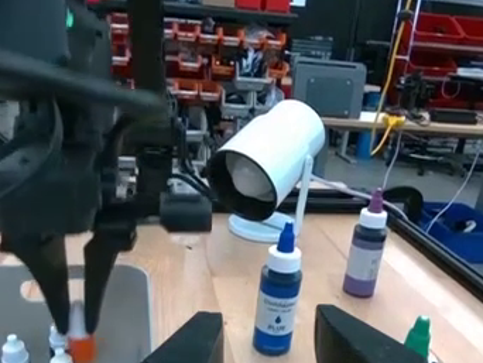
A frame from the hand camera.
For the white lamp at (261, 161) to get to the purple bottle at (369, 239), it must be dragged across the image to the right.
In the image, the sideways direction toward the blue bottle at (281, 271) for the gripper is right.
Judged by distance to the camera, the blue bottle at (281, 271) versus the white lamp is closer.
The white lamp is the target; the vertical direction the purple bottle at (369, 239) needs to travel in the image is up.
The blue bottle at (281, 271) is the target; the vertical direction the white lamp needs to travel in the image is down.
